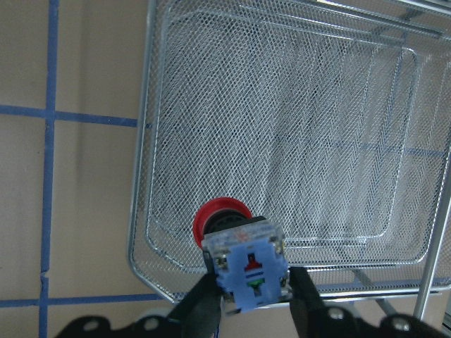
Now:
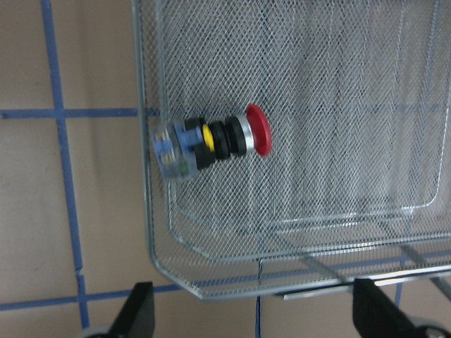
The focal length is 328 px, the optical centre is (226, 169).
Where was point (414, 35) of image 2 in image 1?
[379, 86]
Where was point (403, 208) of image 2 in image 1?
[358, 236]
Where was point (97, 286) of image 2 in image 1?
[61, 290]
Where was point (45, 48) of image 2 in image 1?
[45, 51]
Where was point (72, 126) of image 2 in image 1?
[60, 128]
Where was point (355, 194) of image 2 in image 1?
[318, 221]
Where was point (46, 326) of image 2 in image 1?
[1, 329]
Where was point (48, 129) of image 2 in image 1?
[36, 128]
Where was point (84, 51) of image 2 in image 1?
[84, 59]
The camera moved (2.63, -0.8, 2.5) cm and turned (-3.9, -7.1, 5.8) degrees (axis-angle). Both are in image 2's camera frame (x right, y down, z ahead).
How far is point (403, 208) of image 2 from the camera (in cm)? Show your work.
In image 1: (358, 236)
Lens distortion: small
With the camera's turn undone = (358, 236) rotated by (3.9, 7.1, -5.8) degrees = (412, 200)
Disparity in x = 412 − 403 = 9 px, too small to triangulate
Estimated depth ≈ 43.9 cm
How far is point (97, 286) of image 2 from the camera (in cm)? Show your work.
In image 1: (61, 290)
Lens distortion: small
With the camera's turn undone = (61, 290) rotated by (3.9, 7.1, -5.8) degrees = (123, 273)
Disparity in x = 123 − 97 = 26 px
Pixels from centre = 123 − 226 = -103 px
Depth = (focal length × move right − pixels from centre × move ahead) / disparity = (328 × 2.63 − (-103) × 2.5) / 26 = (862.64 − (-257.5)) / 26 = 1120.14 / 26 = 43.1 cm
